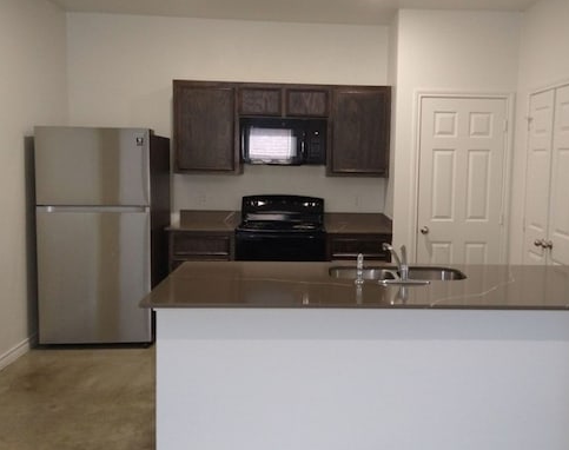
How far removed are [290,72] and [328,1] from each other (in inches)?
34.4

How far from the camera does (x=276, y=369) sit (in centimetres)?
238

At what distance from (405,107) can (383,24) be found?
93cm

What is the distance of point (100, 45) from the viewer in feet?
15.7

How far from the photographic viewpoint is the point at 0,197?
12.3ft

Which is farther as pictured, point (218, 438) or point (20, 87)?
point (20, 87)

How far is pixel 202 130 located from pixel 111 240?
118 centimetres

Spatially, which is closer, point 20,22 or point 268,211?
point 20,22

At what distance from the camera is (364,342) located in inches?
93.1

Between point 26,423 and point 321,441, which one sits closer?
point 321,441

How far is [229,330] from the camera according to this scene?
2.37 m

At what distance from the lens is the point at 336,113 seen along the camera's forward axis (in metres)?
4.54

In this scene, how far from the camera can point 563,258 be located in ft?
11.2

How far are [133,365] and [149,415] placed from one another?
0.79 meters

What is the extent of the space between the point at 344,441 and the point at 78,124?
3707 mm

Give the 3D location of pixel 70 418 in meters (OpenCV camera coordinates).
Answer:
(-1.19, 1.08, 3.12)

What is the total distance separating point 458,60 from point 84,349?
3.70m

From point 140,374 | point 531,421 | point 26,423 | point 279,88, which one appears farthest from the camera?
point 279,88

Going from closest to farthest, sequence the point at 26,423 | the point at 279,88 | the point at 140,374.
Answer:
1. the point at 26,423
2. the point at 140,374
3. the point at 279,88

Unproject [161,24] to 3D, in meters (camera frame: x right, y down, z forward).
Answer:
(-1.07, -1.77, 4.76)

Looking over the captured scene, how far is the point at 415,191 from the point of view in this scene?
14.2 ft

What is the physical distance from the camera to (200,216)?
489 centimetres

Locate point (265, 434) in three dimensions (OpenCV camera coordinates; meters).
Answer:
(-0.08, 0.92, 2.41)
